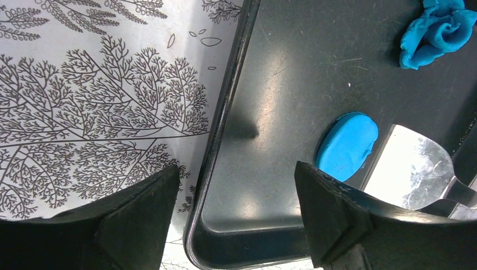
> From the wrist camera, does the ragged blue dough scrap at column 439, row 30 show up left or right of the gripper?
Right.
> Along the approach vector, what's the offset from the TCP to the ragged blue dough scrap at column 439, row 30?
8.9 centimetres.
